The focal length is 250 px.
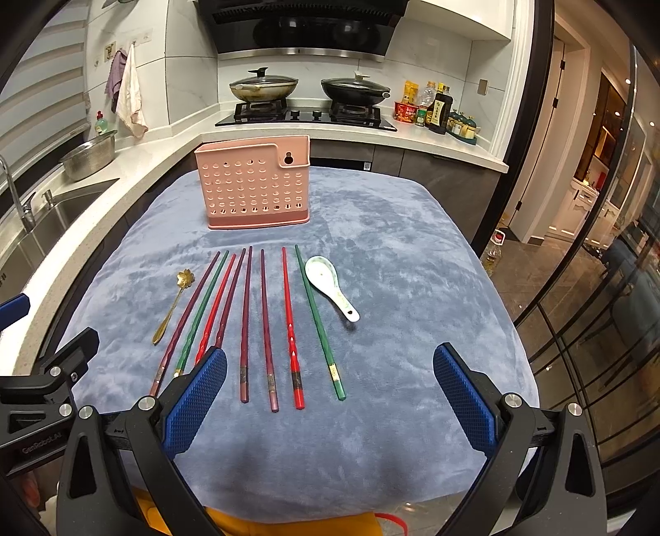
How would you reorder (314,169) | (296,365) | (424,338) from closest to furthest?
(296,365) < (424,338) < (314,169)

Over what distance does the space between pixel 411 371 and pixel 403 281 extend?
0.451 ft

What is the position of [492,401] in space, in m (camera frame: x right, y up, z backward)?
(0.054, -0.041, -0.065)

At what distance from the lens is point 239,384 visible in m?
0.239

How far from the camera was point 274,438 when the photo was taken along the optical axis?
0.666 feet

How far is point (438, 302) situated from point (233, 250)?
31.7cm

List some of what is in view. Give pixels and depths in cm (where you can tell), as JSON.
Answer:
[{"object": "black extractor hood", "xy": [300, 24]}, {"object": "gas hob", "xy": [305, 115], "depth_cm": 97.0}]

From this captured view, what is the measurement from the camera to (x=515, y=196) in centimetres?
193.1

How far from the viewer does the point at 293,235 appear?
16.39 inches

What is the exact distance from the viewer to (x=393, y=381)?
0.252 metres

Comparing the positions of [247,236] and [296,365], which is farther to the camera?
[247,236]

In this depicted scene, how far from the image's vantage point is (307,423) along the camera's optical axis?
216 millimetres

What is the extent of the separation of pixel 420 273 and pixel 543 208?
235.1 cm

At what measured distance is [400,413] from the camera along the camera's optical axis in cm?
22.6

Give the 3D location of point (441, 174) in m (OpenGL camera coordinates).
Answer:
(0.475, 0.444, -0.965)

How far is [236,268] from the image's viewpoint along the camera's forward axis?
35.1cm

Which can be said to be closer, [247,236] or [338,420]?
[338,420]

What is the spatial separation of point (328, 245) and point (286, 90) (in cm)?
96.0
